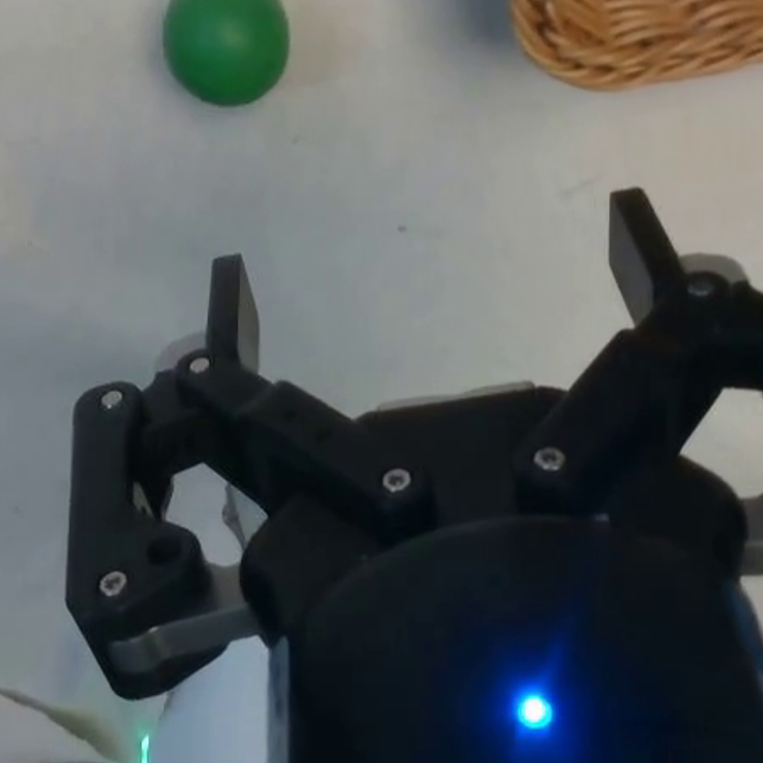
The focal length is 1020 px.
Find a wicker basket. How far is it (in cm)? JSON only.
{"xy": [677, 26], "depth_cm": 32.2}
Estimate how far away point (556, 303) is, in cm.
45.5
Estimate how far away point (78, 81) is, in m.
0.385
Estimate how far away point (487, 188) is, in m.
0.418
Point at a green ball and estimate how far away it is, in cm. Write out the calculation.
Location: (227, 32)
Edges: (162, 37), (289, 37)
Size in the image = 289 - 162 = 127 px
True size ≈ 4.3 cm
Depth = focal length * true size / size in the image = 1020 * 4.3 / 127 = 34.5 cm
